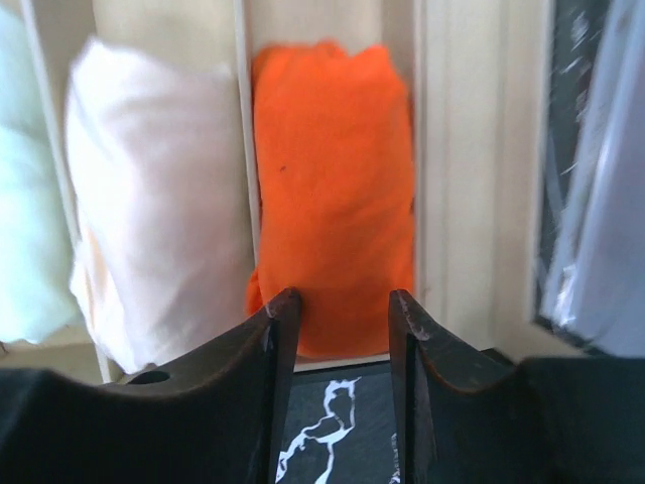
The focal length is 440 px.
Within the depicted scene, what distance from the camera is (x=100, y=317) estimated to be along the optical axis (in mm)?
153

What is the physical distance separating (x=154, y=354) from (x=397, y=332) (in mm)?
84

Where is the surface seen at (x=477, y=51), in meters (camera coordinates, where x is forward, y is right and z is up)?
(0.160, 0.059, 0.072)

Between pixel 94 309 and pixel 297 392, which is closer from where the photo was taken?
pixel 94 309

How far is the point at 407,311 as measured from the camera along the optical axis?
0.380ft

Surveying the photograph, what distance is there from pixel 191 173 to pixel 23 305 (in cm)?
6.9

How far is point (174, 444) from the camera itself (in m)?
0.06

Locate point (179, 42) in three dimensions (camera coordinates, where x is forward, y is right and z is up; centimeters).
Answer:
(19.4, -6.1, 8.5)

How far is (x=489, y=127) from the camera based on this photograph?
0.18 m

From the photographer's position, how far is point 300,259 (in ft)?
0.49

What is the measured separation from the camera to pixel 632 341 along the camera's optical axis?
0.806 ft

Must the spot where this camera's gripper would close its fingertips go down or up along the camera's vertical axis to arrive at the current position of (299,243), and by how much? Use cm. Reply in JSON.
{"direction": "up", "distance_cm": 1.9}

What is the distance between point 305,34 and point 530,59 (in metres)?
0.10

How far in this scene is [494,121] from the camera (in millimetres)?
178

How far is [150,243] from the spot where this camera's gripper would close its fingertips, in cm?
6.7

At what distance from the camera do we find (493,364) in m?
0.08

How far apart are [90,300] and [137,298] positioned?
0.61 inches

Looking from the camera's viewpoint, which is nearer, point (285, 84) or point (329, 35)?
point (285, 84)

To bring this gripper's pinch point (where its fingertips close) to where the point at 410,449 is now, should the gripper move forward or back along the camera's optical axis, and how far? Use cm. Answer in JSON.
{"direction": "back", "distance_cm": 5.6}

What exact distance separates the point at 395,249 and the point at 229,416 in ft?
0.30

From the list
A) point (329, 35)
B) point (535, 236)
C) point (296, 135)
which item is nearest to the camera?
point (296, 135)

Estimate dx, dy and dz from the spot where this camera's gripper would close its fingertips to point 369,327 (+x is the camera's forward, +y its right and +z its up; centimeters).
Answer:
(0.8, 1.0, -1.2)

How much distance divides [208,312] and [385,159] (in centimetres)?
8.5

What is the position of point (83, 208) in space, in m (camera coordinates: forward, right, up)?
(0.150, -0.078, 0.011)

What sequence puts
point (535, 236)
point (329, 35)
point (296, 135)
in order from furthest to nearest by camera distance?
1. point (535, 236)
2. point (329, 35)
3. point (296, 135)

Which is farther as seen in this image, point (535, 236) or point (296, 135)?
point (535, 236)

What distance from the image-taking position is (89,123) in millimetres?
147
